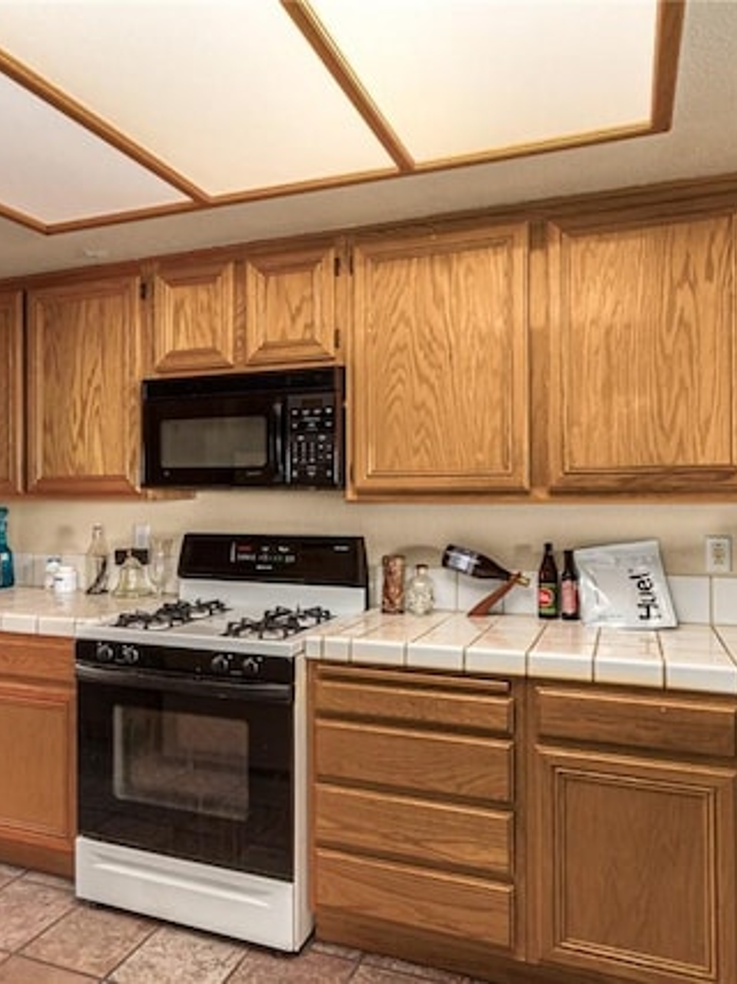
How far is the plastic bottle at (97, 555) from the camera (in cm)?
303.7
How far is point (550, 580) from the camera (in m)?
2.32
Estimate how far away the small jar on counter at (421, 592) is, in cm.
244.7
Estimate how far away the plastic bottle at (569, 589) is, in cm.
229.1
